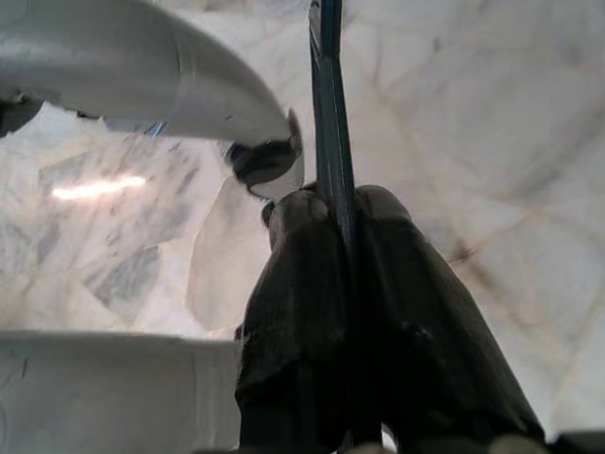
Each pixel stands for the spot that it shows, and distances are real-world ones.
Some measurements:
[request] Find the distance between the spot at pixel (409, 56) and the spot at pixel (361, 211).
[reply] About 90.2 centimetres
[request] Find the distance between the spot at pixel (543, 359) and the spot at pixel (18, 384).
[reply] About 73.3 centimetres
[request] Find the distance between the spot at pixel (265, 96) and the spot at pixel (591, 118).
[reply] About 75.4 centimetres
